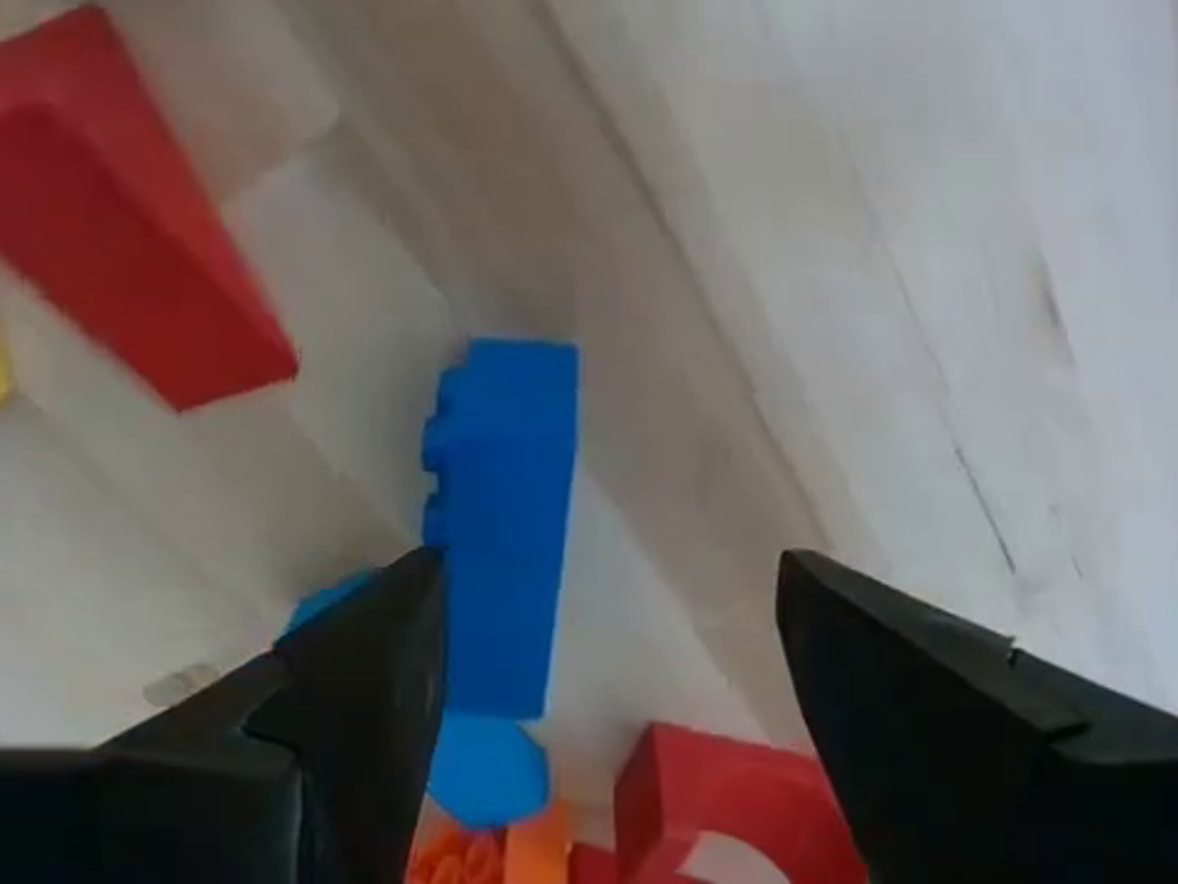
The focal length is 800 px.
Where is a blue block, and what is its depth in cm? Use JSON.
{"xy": [499, 440], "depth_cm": 12.5}
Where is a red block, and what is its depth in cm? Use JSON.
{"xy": [40, 151], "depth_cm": 11.5}
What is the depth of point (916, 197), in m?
0.132
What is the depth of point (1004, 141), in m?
0.127
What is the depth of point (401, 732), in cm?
8.0
